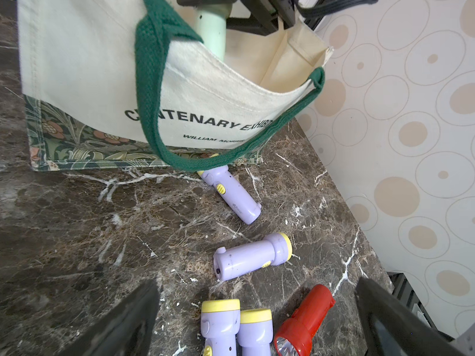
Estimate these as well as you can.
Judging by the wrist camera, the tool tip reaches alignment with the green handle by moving up.
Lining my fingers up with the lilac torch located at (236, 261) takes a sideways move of 3 centimetres left.
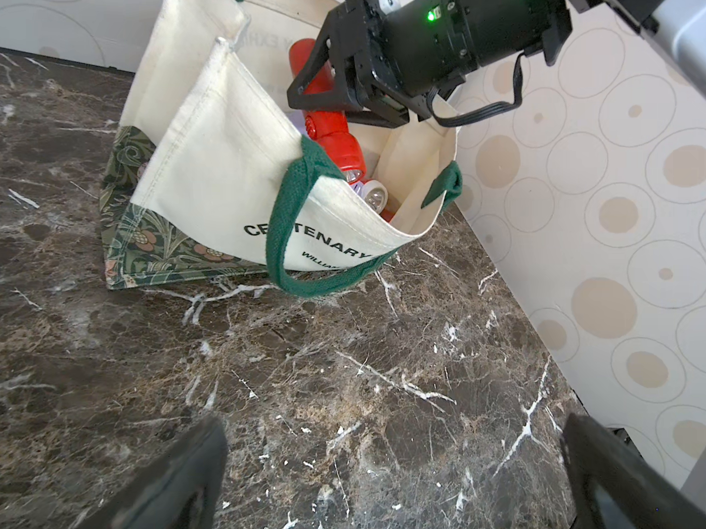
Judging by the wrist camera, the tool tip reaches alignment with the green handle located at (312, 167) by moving up.
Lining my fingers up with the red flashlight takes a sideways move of 6 centimetres left.
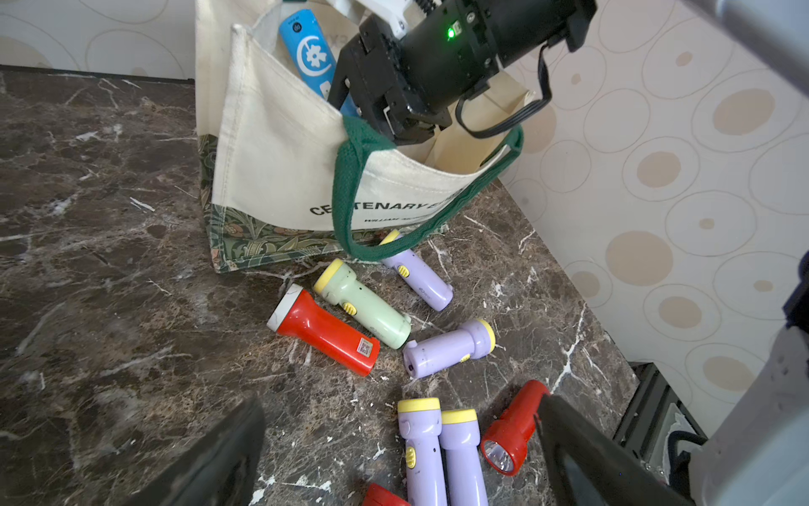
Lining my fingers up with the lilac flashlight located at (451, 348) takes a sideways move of 6 centimetres right.
